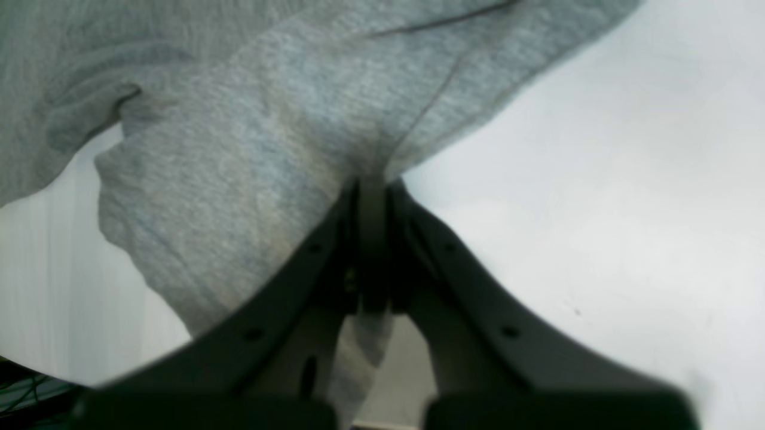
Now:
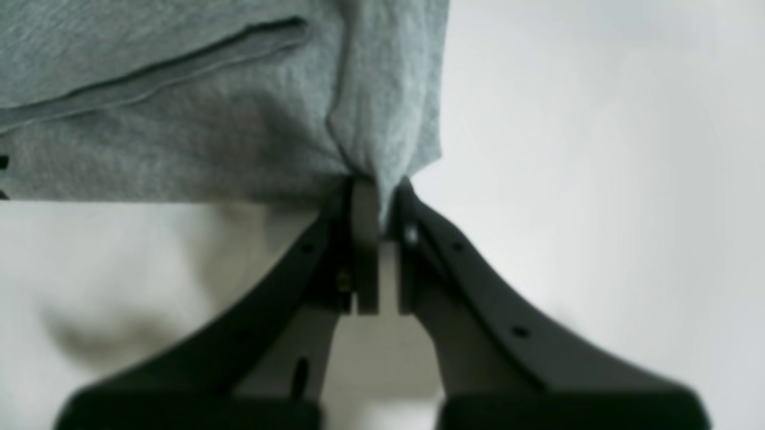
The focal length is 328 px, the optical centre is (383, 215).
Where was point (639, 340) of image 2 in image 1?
out of view
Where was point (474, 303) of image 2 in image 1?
on the gripper
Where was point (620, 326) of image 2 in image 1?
out of view
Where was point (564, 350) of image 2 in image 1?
on the gripper
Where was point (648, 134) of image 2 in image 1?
out of view
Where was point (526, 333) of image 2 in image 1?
on the gripper
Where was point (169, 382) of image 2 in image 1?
on the gripper
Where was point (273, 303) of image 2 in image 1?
on the gripper
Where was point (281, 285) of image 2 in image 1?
on the gripper
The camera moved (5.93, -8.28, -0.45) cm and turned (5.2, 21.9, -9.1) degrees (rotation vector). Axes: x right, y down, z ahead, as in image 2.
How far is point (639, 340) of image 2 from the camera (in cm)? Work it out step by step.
Same point in image 1: out of view, so can't triangulate
Depth ≈ 14.8 cm
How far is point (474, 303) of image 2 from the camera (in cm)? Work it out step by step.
Same point in image 1: it moves with the camera, so can't triangulate
Depth ≈ 6.5 cm
